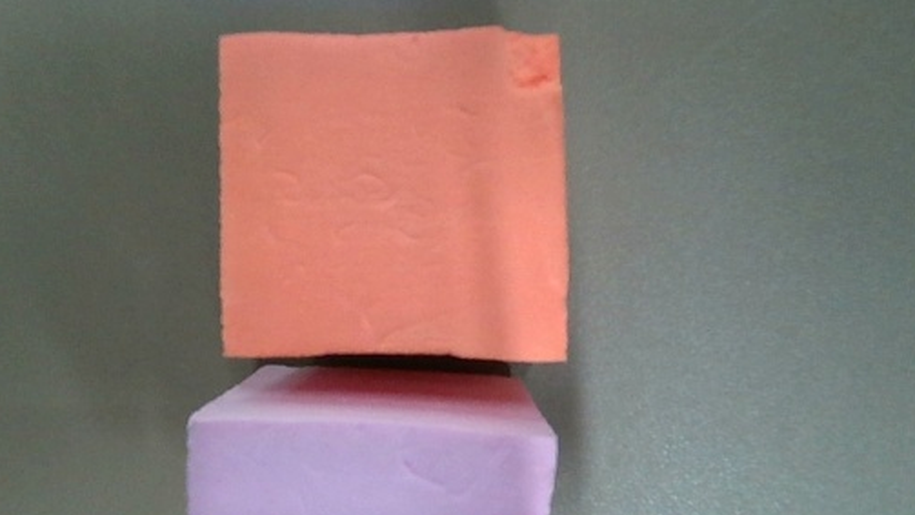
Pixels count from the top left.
> Can the hand, opened 11 cm, get around the orange block located at x=393, y=162? (Y/N)
Y
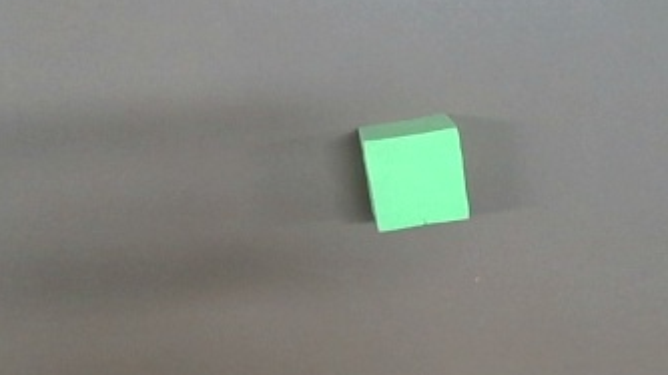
> Can the hand, opened 10 cm, get around the green cube located at x=412, y=157? (Y/N)
Y
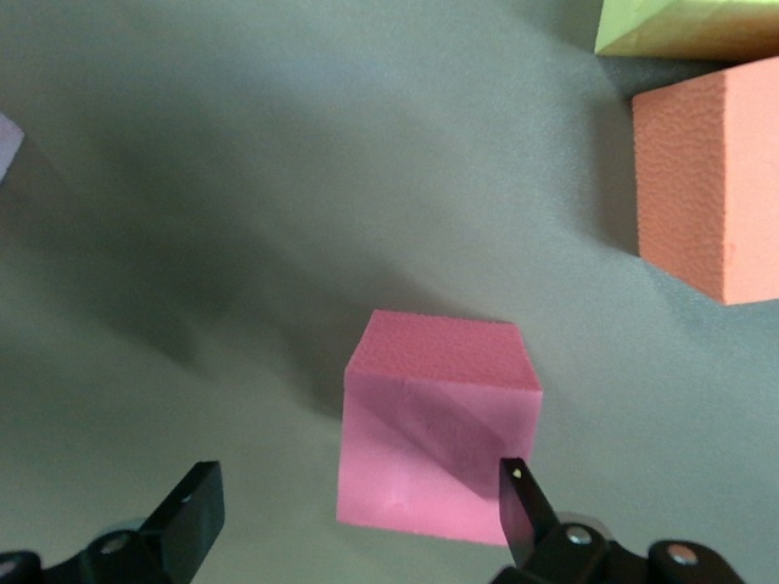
> Can the hand, opened 12 cm, get around the lilac-pink block located at x=442, y=400? (Y/N)
Y
